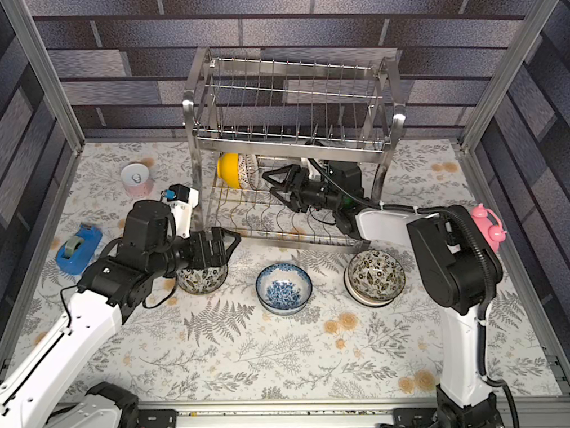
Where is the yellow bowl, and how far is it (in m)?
(228, 166), 1.026 m
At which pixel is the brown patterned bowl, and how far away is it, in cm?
(250, 162), 111.1 cm
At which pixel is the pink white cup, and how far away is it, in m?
(136, 176), 1.071 m
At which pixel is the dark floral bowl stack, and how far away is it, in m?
(372, 278), 0.904 m
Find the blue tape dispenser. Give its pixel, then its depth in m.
(80, 248), 0.960 m
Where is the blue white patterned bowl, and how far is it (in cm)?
(282, 289), 90.5 cm
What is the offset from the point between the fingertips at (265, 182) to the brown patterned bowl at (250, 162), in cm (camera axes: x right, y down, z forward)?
-3.7, -5.3, 15.2
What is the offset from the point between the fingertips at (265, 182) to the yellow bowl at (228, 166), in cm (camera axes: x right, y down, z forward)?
-9.1, -4.2, 6.7
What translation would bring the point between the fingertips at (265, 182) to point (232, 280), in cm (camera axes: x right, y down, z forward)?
-7.8, 22.7, -0.7
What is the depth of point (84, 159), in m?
1.193
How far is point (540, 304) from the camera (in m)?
0.967
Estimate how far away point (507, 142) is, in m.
1.102
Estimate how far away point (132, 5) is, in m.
0.952
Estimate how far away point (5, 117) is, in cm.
92.5
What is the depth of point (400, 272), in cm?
86.3
